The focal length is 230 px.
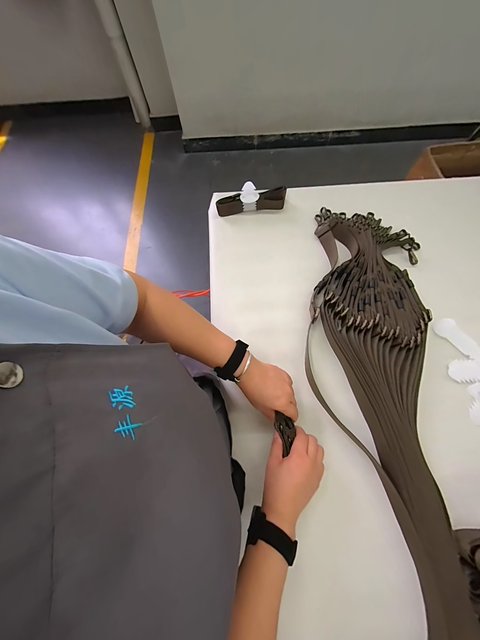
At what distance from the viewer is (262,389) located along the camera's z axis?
1.230 ft

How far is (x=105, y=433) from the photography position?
15.1cm

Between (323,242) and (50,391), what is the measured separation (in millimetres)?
618

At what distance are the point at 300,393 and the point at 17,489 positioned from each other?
45.0cm

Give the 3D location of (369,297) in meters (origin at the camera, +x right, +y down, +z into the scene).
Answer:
(0.291, -0.050, 0.511)

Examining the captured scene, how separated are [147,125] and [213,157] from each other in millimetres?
793

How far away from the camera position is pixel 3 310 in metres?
0.146

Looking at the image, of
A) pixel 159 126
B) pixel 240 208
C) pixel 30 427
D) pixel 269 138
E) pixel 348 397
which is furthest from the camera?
pixel 159 126

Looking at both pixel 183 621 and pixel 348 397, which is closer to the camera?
pixel 183 621

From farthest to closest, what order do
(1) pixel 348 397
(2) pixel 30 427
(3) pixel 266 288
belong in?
(3) pixel 266 288 > (1) pixel 348 397 > (2) pixel 30 427

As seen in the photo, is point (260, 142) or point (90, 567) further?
point (260, 142)

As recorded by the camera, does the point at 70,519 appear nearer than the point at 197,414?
Yes

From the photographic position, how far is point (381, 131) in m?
1.757

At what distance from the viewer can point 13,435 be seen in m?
0.117

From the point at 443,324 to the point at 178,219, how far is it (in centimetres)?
173.7

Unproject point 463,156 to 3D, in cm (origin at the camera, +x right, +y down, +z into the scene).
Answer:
(88.8, -64.8, 90.5)

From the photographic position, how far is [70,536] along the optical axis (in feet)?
0.406

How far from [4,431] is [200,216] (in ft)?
6.191

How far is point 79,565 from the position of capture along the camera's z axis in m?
0.123

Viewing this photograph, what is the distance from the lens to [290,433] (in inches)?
15.72

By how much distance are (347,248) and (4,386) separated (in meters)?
0.635

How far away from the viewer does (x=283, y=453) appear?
0.383m

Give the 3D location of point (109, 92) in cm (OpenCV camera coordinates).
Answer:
(-111.4, -193.8, 194.7)
